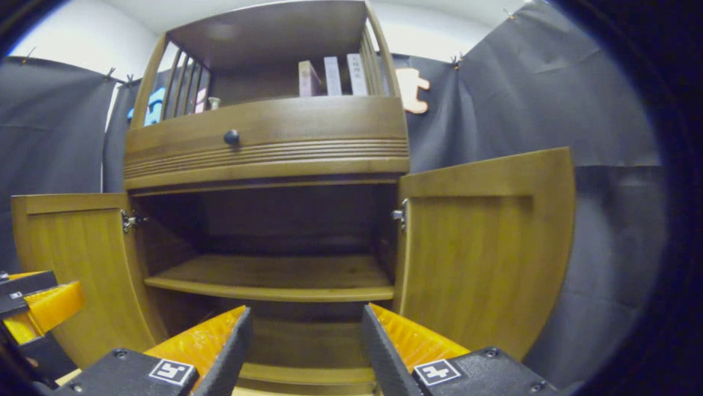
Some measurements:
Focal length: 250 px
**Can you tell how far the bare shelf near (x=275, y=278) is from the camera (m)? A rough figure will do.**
0.43m

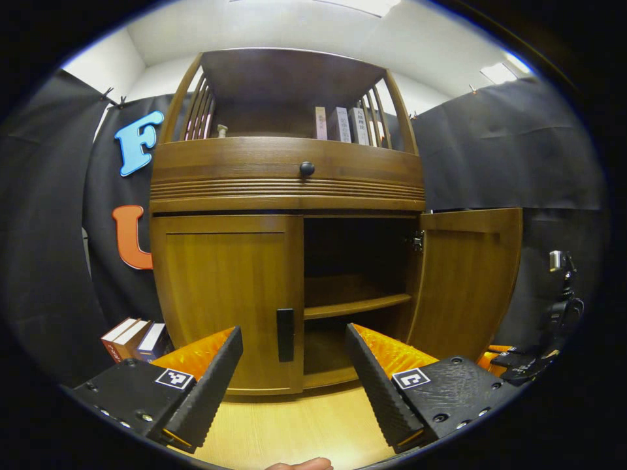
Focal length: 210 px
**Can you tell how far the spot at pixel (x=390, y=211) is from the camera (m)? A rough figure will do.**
0.40m

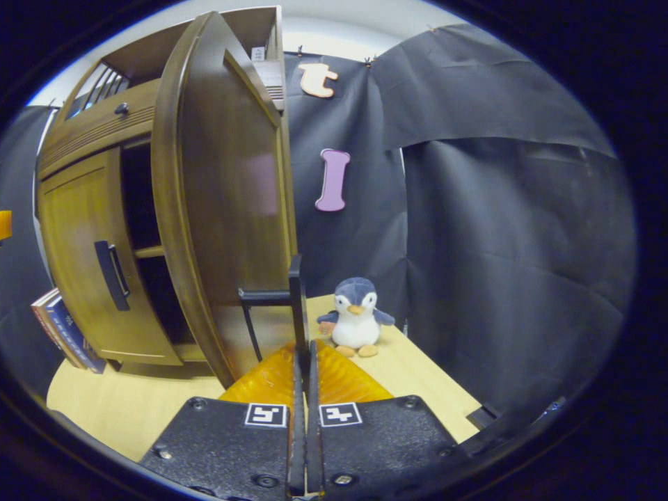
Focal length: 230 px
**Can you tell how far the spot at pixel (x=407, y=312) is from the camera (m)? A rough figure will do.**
1.11m

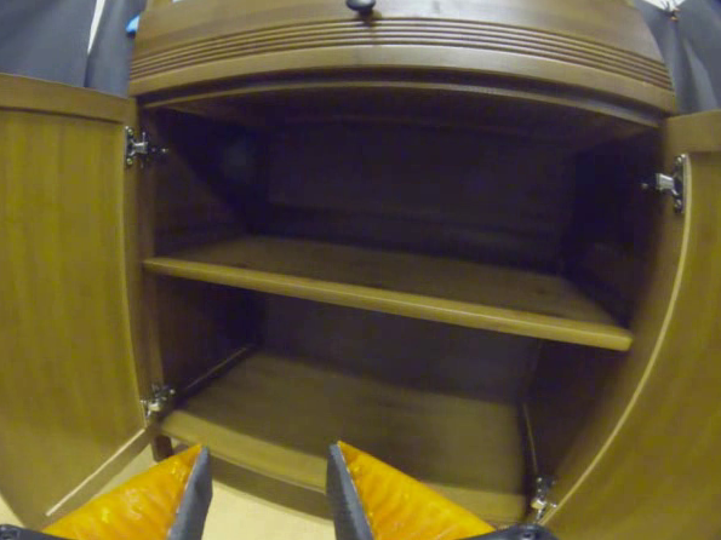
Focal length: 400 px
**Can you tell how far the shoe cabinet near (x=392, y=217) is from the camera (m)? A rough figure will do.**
0.63m

